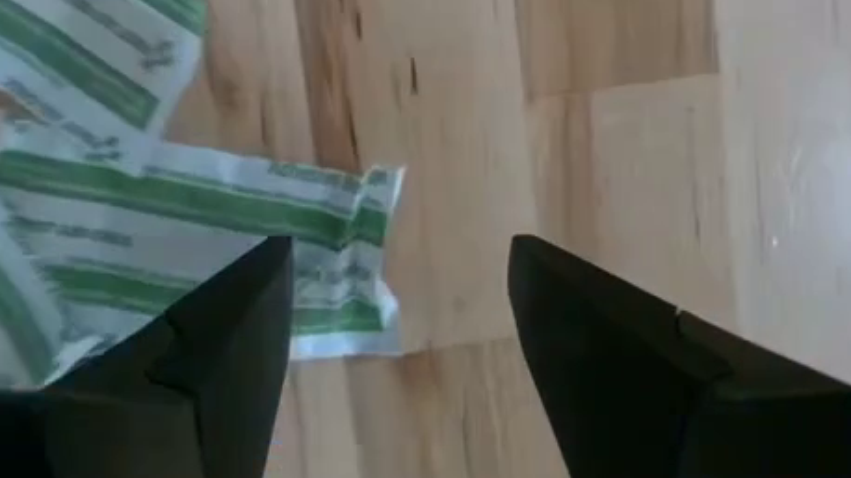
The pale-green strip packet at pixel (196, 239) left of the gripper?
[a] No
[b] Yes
b
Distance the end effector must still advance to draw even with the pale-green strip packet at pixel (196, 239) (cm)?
0.8 centimetres
